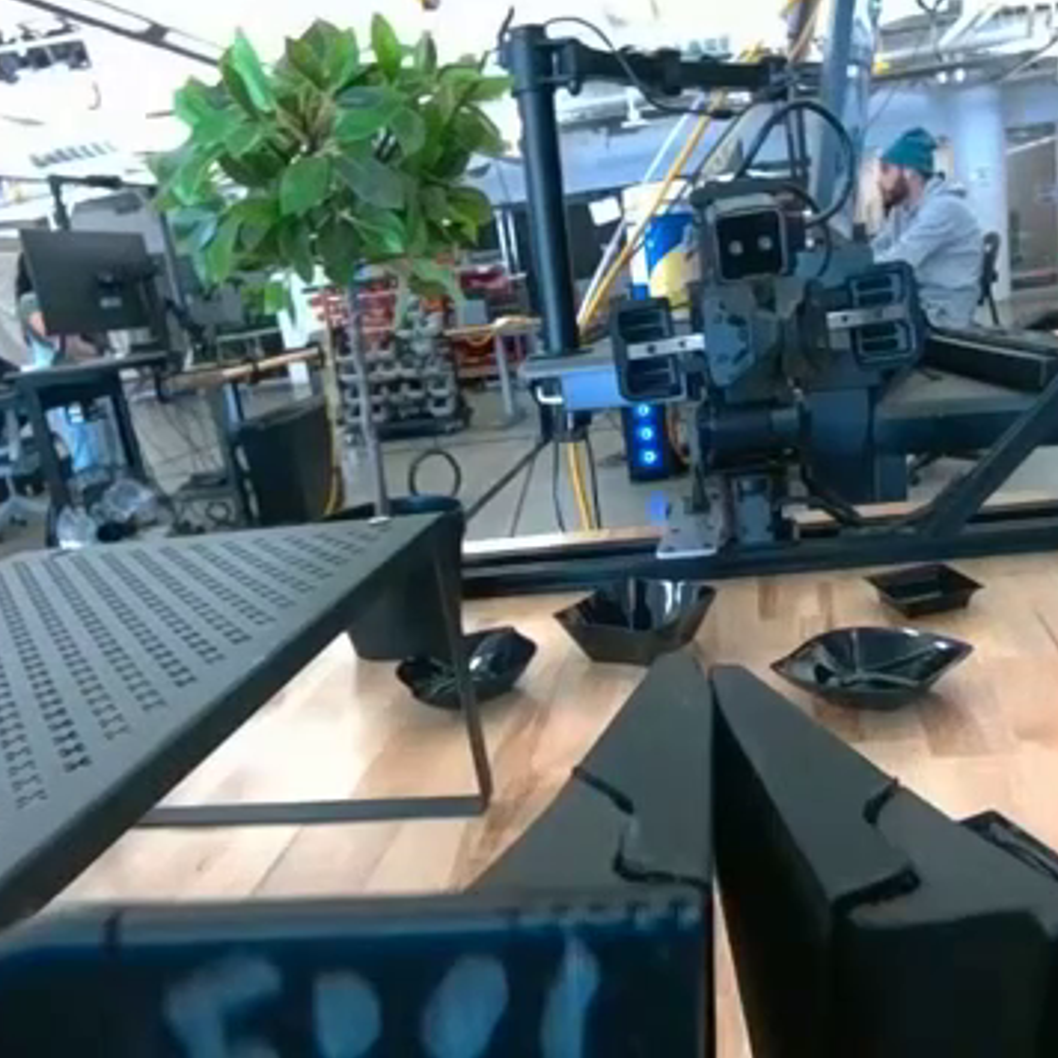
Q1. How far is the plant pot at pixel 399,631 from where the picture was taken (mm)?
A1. approximately 730 mm

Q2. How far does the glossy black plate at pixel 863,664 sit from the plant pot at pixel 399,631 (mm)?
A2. approximately 342 mm

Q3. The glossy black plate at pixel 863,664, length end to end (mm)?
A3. approximately 115 mm

